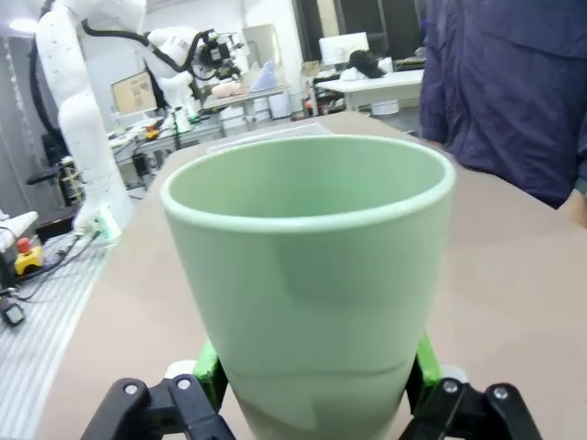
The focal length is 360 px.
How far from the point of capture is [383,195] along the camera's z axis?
0.389 ft

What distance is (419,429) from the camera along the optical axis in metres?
0.08

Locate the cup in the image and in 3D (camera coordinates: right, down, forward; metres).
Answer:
(311, 266), at (0.003, 0.009, 0.066)

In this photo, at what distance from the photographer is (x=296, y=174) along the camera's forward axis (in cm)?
12.7

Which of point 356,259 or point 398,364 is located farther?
point 398,364

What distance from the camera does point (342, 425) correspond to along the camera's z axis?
0.317 ft

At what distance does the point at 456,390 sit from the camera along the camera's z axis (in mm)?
89

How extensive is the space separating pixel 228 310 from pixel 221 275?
0.42 inches

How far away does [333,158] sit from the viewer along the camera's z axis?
0.12 metres

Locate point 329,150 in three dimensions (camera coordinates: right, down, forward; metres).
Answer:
(0.012, -0.024, 0.124)

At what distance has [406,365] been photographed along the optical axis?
95 millimetres

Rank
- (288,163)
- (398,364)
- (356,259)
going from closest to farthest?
(356,259) < (398,364) < (288,163)

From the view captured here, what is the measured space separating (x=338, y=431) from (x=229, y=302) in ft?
0.20

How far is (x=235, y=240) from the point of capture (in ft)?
0.21

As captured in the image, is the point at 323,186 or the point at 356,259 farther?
the point at 323,186

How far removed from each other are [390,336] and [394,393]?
0.03m

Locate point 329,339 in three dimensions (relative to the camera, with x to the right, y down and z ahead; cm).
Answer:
(0.8, 2.6, 7.6)
